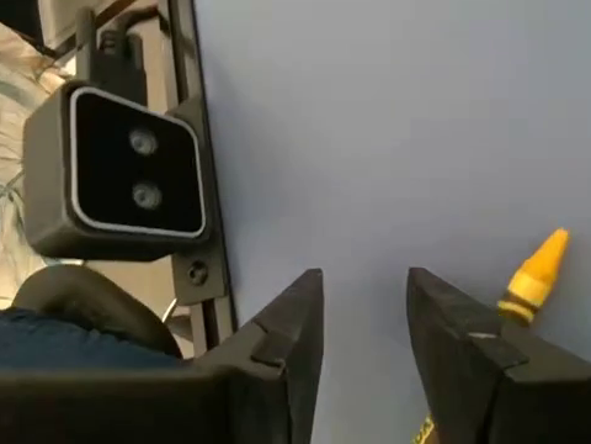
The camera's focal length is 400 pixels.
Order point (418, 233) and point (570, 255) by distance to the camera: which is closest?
point (570, 255)
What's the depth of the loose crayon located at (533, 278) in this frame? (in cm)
about 8.8 cm
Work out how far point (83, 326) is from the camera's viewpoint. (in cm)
about 51.9 cm
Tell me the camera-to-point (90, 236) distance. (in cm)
about 11.0 cm
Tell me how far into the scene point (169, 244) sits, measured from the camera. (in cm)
about 13.1 cm
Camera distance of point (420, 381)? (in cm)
about 10.6 cm
